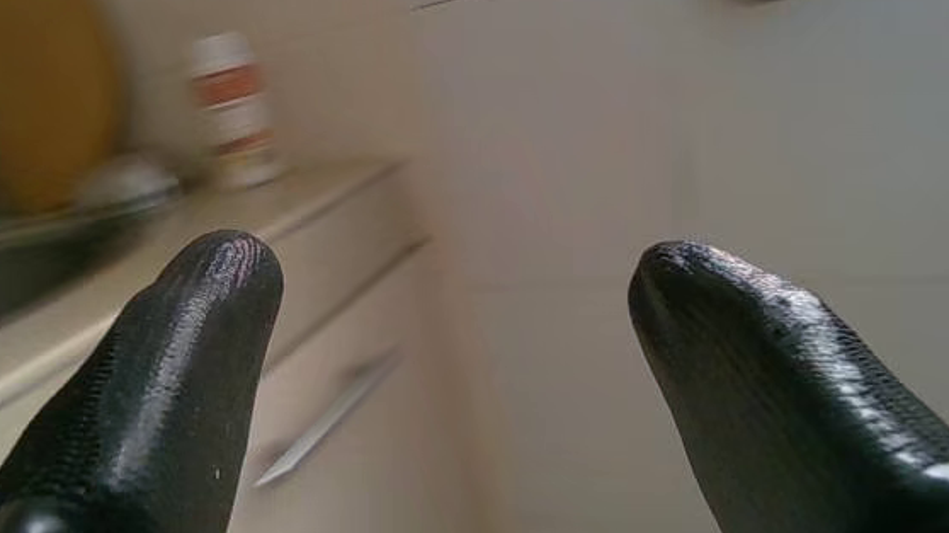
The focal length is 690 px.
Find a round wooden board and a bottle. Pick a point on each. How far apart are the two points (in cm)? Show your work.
Round wooden board: pixel (33, 43), depth ≈ 79.2 cm
Bottle: pixel (227, 77), depth ≈ 63.6 cm
Offset across the image ≈ 27.4 cm
Depth offset = 79.2 − 63.6 = 15.6 cm
Total distance = √(offset across the image² + depth offset²) = √(27.4² + 15.6²) = 31.5 cm
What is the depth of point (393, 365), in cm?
59.4
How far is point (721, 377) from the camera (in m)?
0.08
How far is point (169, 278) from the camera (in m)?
0.08
